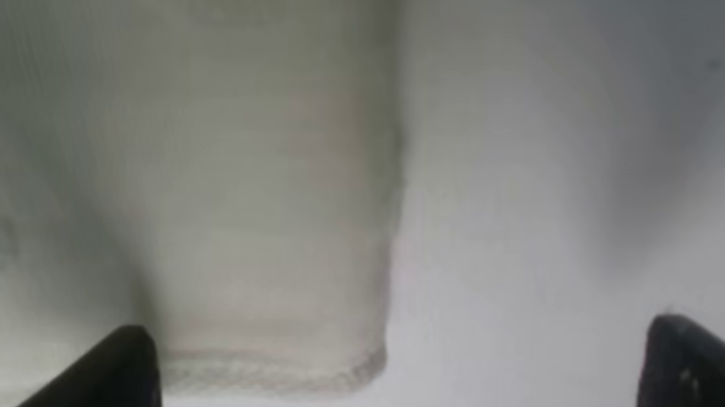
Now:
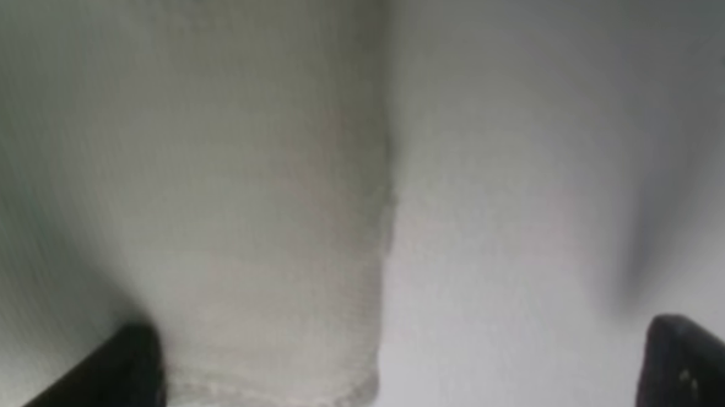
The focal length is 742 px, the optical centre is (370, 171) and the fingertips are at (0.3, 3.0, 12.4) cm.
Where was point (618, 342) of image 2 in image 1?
[613, 316]
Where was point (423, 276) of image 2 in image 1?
[429, 255]
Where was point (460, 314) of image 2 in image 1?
[463, 291]
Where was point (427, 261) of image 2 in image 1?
[432, 241]
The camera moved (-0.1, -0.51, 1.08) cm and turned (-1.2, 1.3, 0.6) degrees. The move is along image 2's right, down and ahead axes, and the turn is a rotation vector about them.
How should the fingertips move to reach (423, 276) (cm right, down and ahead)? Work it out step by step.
Same point in image 1: (429, 255)
Lens distortion: small
Without the rotation = (429, 255) rotated by (1.2, -1.3, -0.6) degrees = (413, 239)
Parallax in y = 239 − 276 = -37 px
Pixels from centre = 239 − 171 = 68 px
Depth = (focal length × move down − pixels from centre × move ahead) / parallax = (742 × (-0.51) − 68 × 1.08) / (-37) = (-378.42 − 73.44) / (-37) = -451.86 / (-37) = 12.2 cm
Right of the camera = (x − centre x) × depth / focal length = (423 − 370) × 12.2 / 742 = 0.9 cm
Down from the camera = (y − centre y) × depth / focal length = (276 − 171) × 12.2 / 742 = 1.7 cm
From the fingertips = (right, down, depth) − fingertips = (0.9, 1.7, 12.2) − (0.3, 3.0, 12.4) = (0.6, -1.3, -0.2) cm
Between the fingers? maybe
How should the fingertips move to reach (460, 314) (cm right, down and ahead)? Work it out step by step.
Same point in image 1: (463, 291)
Lens distortion: small
Without the rotation = (463, 291) rotated by (1.2, -1.3, -0.6) degrees = (447, 274)
Parallax in y = 274 − 314 = -40 px
Pixels from centre = 274 − 171 = 103 px
Depth = (focal length × move down − pixels from centre × move ahead) / parallax = (742 × (-0.51) − 103 × 1.08) / (-40) = (-378.42 − 111.24) / (-40) = -489.66 / (-40) = 12.2 cm
Right of the camera = (x − centre x) × depth / focal length = (460 − 370) × 12.2 / 742 = 1.5 cm
Down from the camera = (y − centre y) × depth / focal length = (314 − 171) × 12.2 / 742 = 2.4 cm
From the fingertips = (right, down, depth) − fingertips = (1.5, 2.4, 12.2) − (0.3, 3.0, 12.4) = (1.2, -0.6, -0.2) cm
Between the fingers? yes
